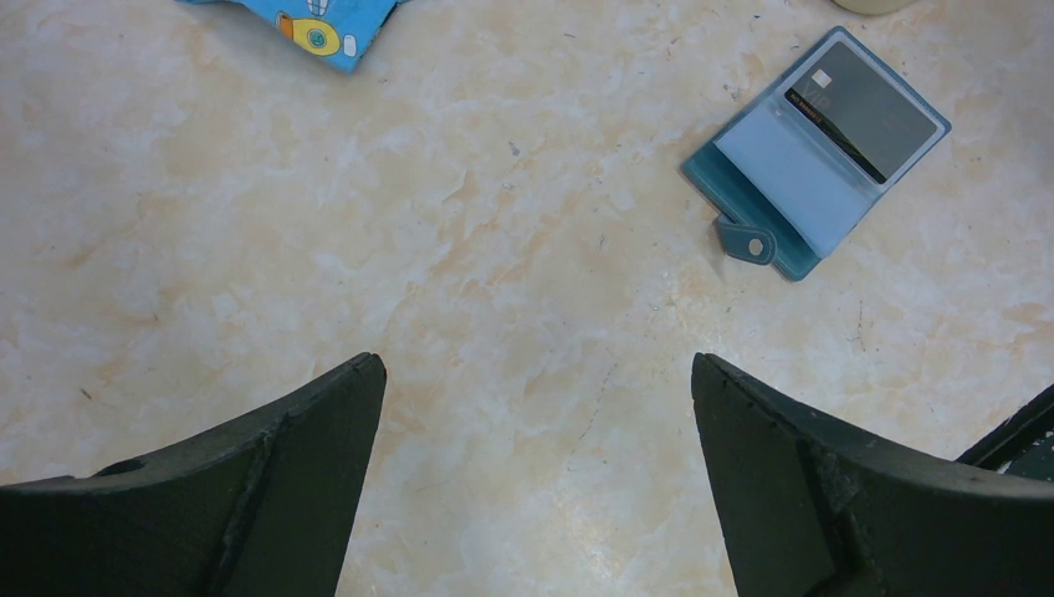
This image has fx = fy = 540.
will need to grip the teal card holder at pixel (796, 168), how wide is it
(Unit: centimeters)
10.1 centimetres.
